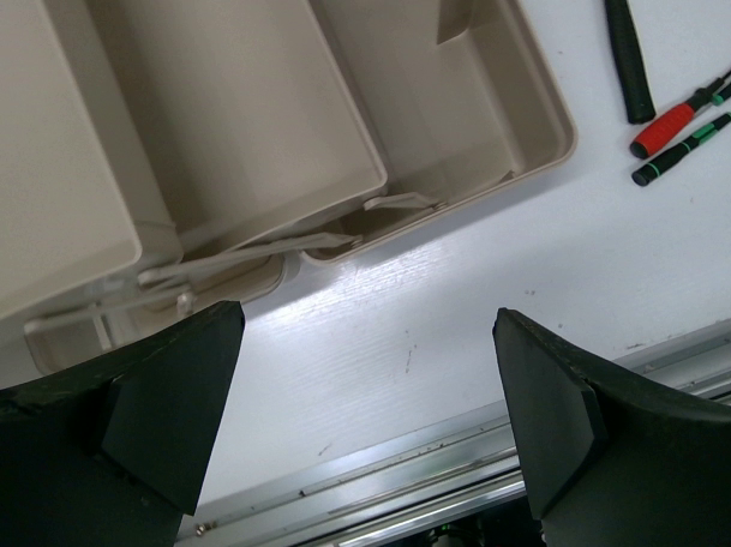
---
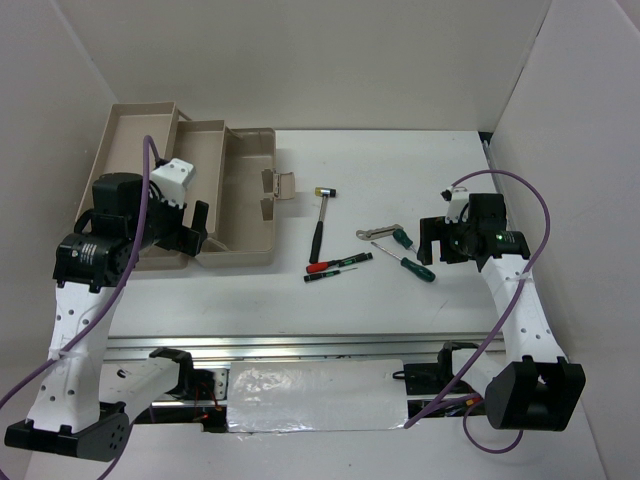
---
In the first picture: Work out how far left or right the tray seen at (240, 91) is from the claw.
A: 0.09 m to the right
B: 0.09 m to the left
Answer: B
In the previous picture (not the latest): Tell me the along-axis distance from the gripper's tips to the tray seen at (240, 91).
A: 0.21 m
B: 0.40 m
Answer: A
